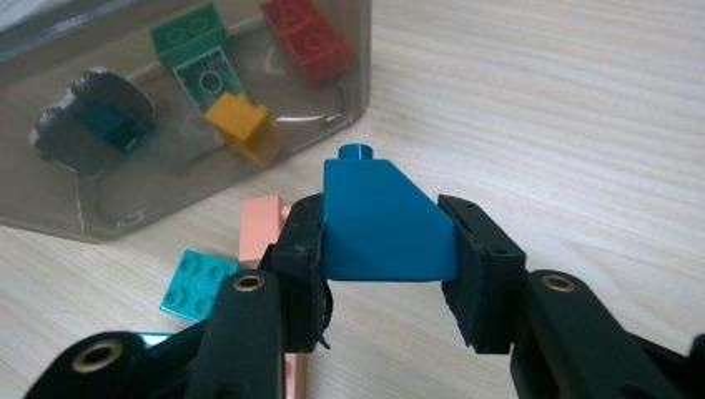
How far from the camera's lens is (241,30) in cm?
12.8

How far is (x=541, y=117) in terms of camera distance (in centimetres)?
21.1

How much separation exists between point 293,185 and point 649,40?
0.776 feet

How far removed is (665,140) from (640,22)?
0.09 meters

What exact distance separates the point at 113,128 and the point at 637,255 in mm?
240

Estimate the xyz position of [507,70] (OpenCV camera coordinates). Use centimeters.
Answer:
(9.8, -8.1, 22.7)

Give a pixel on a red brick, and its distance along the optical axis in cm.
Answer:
(306, 37), 14.7 cm

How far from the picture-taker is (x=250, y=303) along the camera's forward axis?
0.211 feet

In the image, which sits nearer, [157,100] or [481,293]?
[481,293]

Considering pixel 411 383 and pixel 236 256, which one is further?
pixel 236 256

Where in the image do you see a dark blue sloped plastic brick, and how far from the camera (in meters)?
(378,225), 0.091 meters

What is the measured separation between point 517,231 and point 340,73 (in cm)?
12.1

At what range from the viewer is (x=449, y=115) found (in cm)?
21.9

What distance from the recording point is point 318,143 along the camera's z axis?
22.5cm

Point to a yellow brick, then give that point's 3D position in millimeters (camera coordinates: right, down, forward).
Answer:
[243, 125], at (-52, -35, 173)

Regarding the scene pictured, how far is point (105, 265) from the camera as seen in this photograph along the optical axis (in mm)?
210

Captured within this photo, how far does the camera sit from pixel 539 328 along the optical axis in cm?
6.2

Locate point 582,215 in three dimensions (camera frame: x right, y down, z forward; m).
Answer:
(0.119, 0.008, 0.185)

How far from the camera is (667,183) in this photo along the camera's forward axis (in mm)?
186

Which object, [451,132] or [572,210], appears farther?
[451,132]
